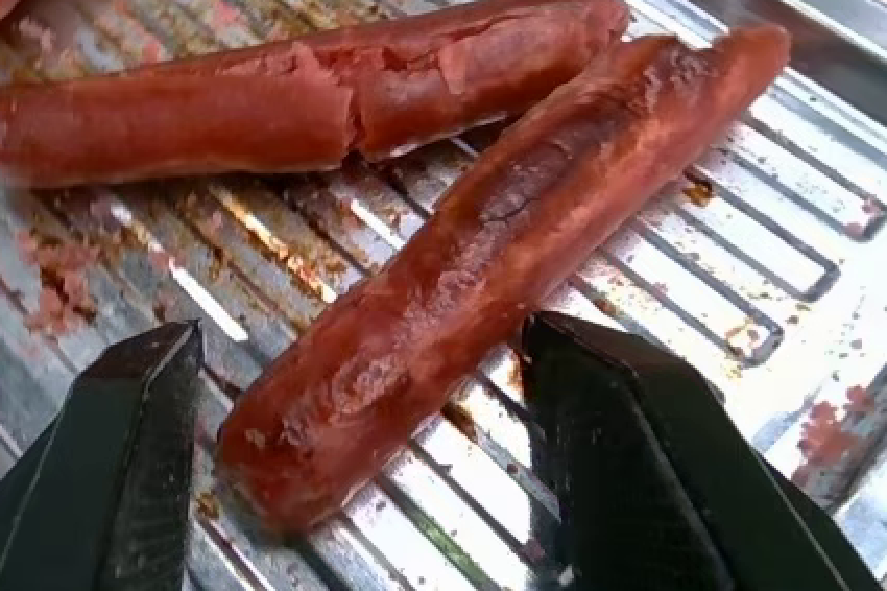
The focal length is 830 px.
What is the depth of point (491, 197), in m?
0.10
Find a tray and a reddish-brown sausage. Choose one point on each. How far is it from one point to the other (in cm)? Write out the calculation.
Tray: pixel (825, 266), depth ≈ 10.5 cm
Reddish-brown sausage: pixel (320, 424), depth ≈ 9.0 cm
Offset in the image plane ≈ 6.7 cm
Depth offset = 10.5 - 9.0 = 1.5 cm
Distance = √(offset in the image plane² + depth offset²) = √(6.7² + 1.5²) = 6.9 cm
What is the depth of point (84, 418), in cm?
8.1
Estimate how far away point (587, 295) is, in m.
0.11
